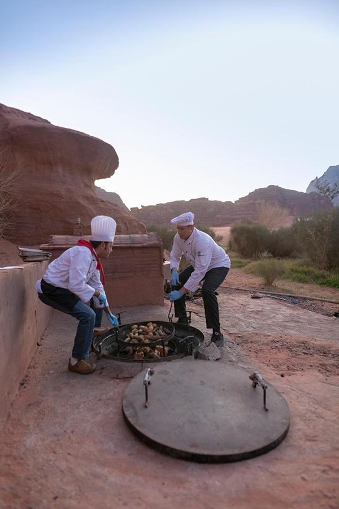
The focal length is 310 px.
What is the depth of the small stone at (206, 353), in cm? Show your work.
Endpoints: (194, 354), (221, 354)
Real size ≈ 27.5 cm
Size in pixels = 221 − 194 = 27 px
Depth = focal length × real size / size in pixels = 310 × 27.5 / 27 = 315.7 cm
